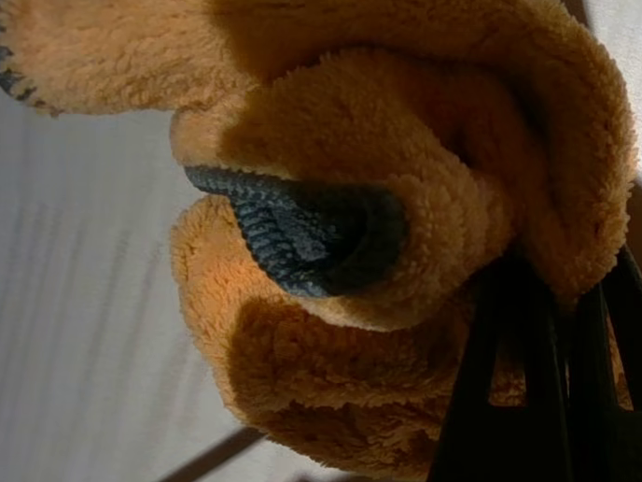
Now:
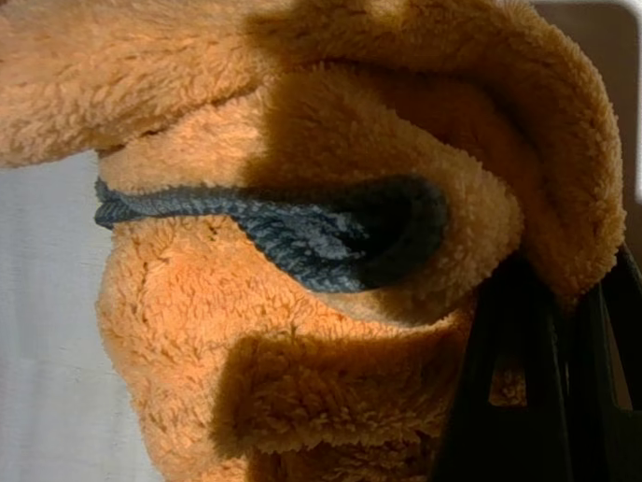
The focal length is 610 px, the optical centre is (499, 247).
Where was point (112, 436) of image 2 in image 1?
hidden
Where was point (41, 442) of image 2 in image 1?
hidden
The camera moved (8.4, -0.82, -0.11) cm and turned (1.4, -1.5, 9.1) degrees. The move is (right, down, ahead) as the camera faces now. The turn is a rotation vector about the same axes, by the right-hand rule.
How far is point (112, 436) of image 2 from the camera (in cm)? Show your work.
Match in image 1: hidden, so can't triangulate
Depth: about 16.4 cm
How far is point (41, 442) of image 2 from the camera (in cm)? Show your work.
Match in image 1: hidden, so can't triangulate
Depth: about 16.5 cm
